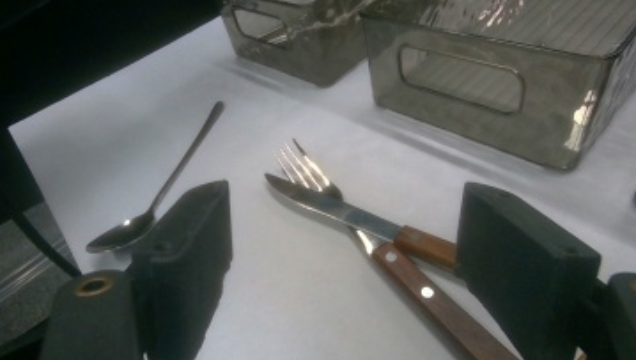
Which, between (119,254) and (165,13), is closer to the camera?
(119,254)

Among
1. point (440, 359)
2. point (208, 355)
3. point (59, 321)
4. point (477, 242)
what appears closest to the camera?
point (59, 321)

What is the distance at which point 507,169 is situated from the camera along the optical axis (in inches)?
9.50

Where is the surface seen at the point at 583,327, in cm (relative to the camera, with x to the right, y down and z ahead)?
(4.7, 2.6, 6.8)

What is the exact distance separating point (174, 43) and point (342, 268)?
0.413 meters

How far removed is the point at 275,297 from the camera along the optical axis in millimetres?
213

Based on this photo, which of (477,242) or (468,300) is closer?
(477,242)

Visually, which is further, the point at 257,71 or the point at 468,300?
the point at 257,71

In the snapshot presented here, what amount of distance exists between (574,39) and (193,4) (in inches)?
40.78

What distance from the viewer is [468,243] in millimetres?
96

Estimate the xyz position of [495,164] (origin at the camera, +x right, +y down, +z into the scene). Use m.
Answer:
(0.112, -0.010, 0.246)

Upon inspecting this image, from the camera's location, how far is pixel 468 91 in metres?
0.296

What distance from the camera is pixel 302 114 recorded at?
330mm

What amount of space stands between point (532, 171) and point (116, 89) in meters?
0.430

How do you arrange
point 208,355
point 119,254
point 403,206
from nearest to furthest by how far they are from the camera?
point 208,355, point 403,206, point 119,254

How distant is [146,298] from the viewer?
6.6 cm

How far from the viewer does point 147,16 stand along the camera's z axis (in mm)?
1051

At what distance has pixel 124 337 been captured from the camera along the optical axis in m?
0.053

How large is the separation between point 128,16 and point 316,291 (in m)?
1.088

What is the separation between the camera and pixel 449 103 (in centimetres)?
25.6

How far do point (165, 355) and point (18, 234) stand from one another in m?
1.561

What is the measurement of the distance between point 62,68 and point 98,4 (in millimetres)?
199

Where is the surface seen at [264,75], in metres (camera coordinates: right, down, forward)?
(-0.054, -0.106, 0.390)
